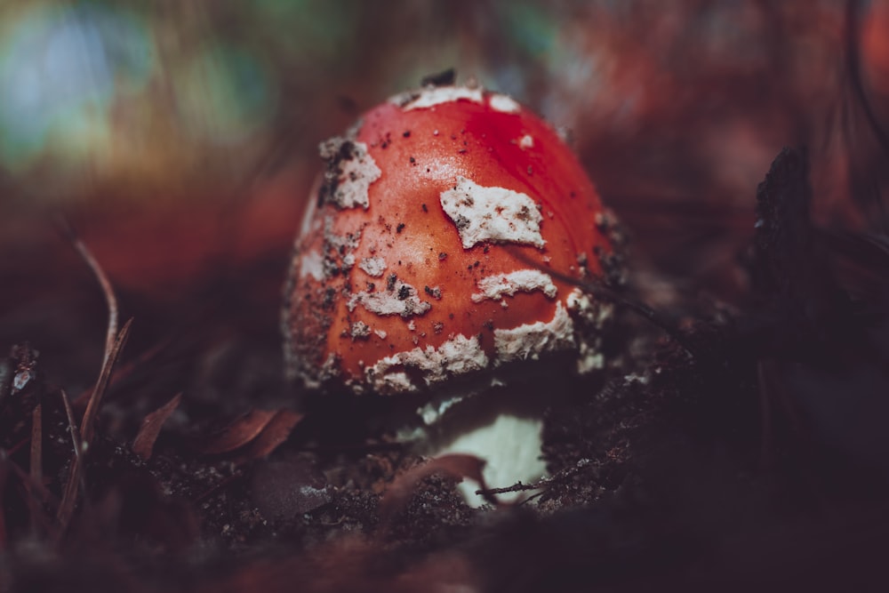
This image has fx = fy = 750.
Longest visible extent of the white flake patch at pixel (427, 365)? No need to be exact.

Approx. 2 cm

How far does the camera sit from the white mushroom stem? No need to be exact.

Approx. 14 cm

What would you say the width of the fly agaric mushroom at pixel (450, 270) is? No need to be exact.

Approx. 6 cm

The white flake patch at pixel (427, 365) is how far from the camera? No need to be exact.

Approx. 13 cm

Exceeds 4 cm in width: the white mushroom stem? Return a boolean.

False

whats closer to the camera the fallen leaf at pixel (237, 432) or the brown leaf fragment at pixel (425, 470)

The brown leaf fragment

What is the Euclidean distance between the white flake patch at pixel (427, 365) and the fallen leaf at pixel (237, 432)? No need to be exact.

Approx. 4 cm

